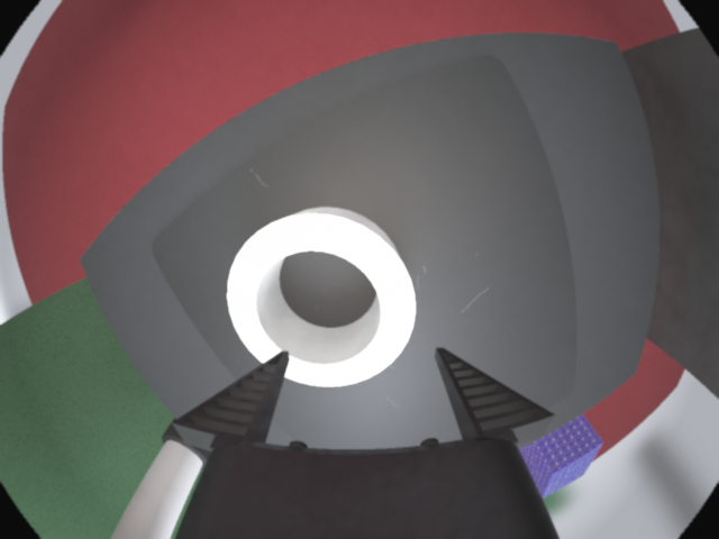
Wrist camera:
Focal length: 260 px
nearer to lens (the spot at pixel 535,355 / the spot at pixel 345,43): spot at pixel 535,355
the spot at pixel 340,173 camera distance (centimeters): 17
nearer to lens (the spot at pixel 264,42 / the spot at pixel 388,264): spot at pixel 388,264
